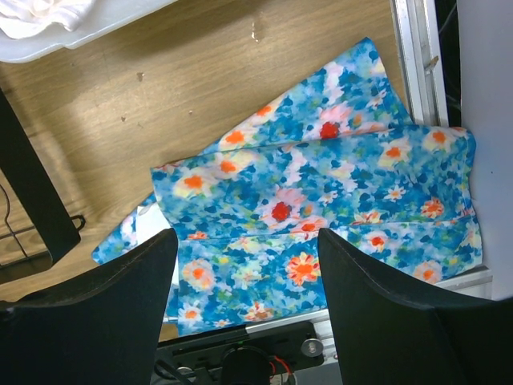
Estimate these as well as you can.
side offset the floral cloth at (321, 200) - Right 7.3 centimeters.
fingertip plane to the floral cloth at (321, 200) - 12.8 centimeters.
